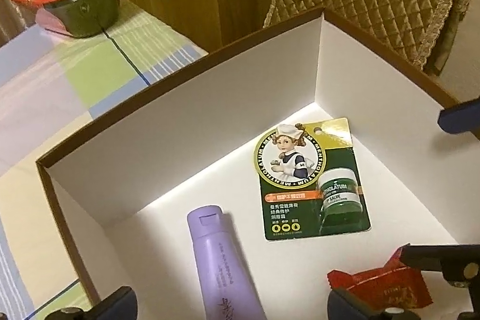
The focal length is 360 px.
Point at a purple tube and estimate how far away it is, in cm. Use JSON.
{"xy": [226, 278], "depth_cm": 25.5}
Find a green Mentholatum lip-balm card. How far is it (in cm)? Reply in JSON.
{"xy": [311, 184], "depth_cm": 30.3}
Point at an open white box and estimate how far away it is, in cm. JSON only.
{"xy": [264, 93], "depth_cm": 28.8}
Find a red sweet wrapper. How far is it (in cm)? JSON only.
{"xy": [377, 290], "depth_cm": 23.1}
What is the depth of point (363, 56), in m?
0.243
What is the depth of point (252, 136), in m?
0.324
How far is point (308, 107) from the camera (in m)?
0.343
